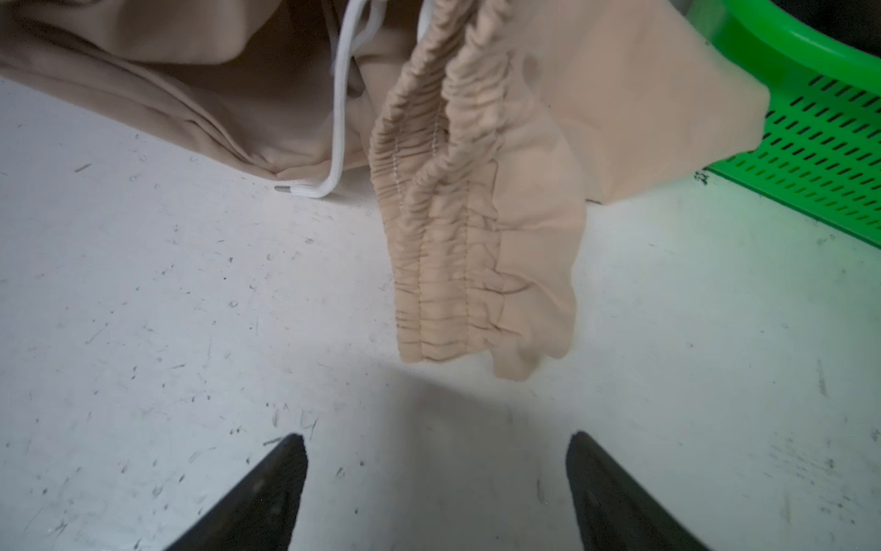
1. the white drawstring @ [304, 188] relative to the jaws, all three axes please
left by 80 mm, then up by 44 mm, then forward by 130 mm
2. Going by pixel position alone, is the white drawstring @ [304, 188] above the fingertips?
yes
